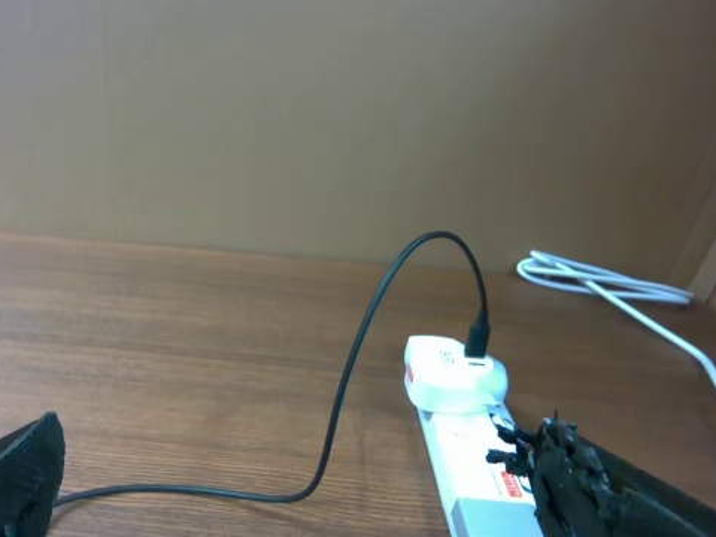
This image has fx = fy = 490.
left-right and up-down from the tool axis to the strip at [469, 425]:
11.8 cm to the right, then 16.9 cm down
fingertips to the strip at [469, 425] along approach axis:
18.9 cm
